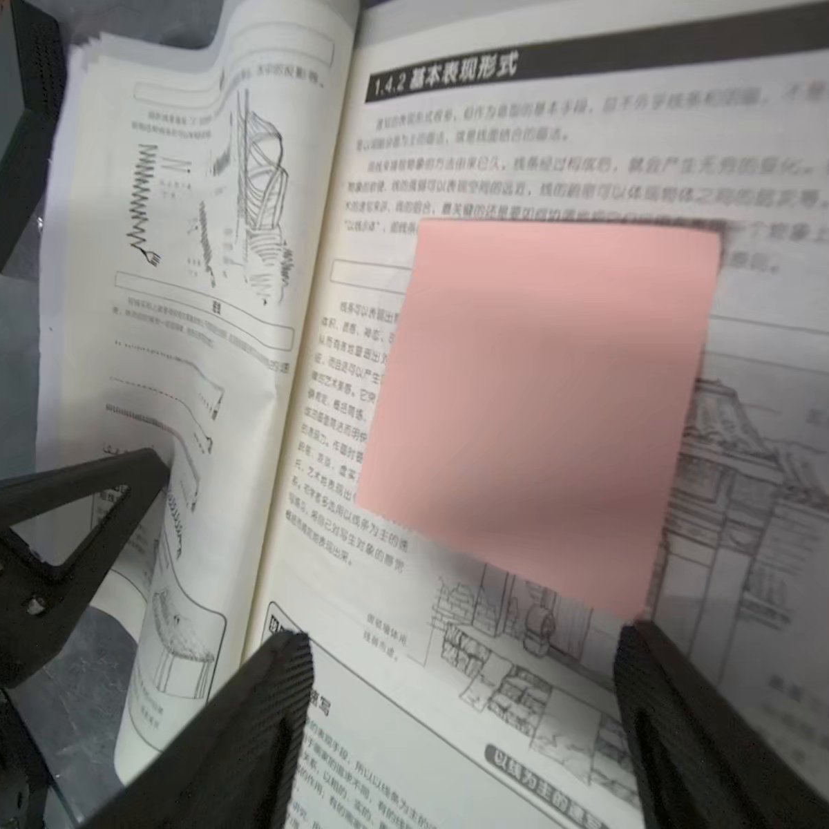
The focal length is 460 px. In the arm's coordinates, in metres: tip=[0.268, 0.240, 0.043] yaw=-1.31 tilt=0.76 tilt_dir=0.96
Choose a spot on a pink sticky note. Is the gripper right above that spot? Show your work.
Pink sticky note: pixel (543, 410)
Spot straight below the gripper: (516, 629)
Offset right in the picture ≈ 0.009 m
Offset up in the picture ≈ 0.050 m
Picture right, in the arm's axes = (cos(yaw), sin(yaw)) = (cos(-1.31), sin(-1.31)) = (0.258, -0.966)
Picture up, in the arm's axes = (-sin(yaw), cos(yaw)) = (0.966, 0.258)
Move = offset right · picture right + offset up · picture up = 0.009 · (0.258, -0.966) + 0.050 · (0.966, 0.258) = (0.051, 0.004) m
Target = tip + move = (0.268, 0.240) + (0.051, 0.004) = (0.319, 0.244) m
Length of the move = √(0.051² + 0.004²) = 0.051 m
Lined up (within 0.02 m)? 0.051 ≥ 0.02, so no
